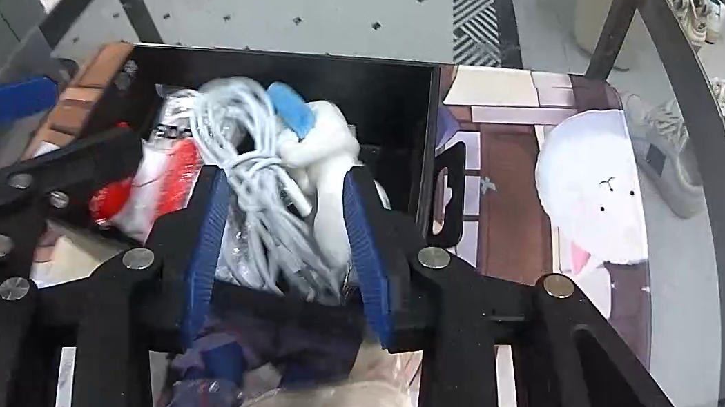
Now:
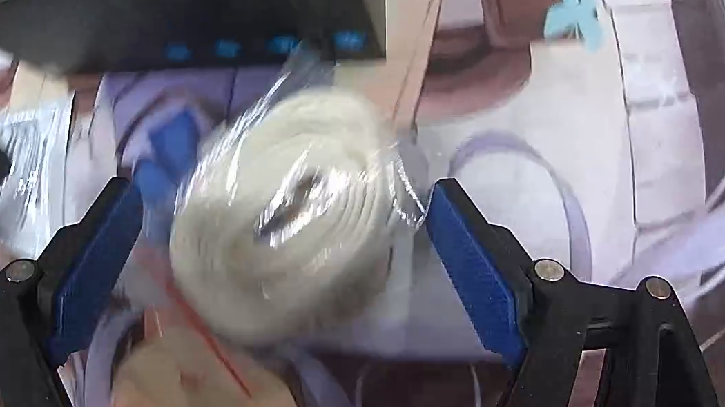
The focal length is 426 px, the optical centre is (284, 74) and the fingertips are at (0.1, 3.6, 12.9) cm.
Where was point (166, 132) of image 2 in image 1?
[216, 354]
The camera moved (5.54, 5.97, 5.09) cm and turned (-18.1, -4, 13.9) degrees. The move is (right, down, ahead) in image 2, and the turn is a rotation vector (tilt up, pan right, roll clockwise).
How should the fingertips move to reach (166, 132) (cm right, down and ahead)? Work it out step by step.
In image 1: (216, 354)
Lens distortion: large, but it has little effect on this depth
With the camera's turn undone = (216, 354) rotated by (18.1, 4, -13.9) degrees = (298, 194)
Disparity in x = 298 - 166 = 132 px
Pixels from centre = 298 - 284 = 14 px
Depth = (focal length × move right - pixels from centre × move ahead) / disparity = (426 × 5.54 - 14 × 5.09) / 132 = (2360.04 - 71.26) / 132 = 2288.78 / 132 = 17.3 cm
Right of the camera ≈ -5.0 cm
Down from the camera ≈ 2.4 cm
From the fingertips = (right, down, depth) - fingertips = (-5.0, 2.4, 17.3) - (0.1, 3.6, 12.9) = (-5.1, -1.2, 4.4) cm
If I closed now, would that point be between the fingertips? no
